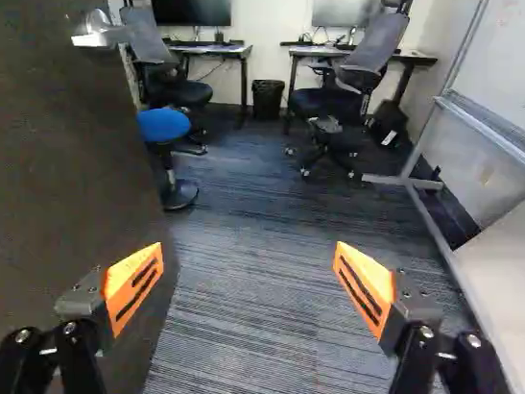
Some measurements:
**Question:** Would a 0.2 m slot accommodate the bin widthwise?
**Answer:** No

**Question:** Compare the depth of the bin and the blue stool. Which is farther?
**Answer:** The bin

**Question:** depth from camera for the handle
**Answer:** 0.436 m

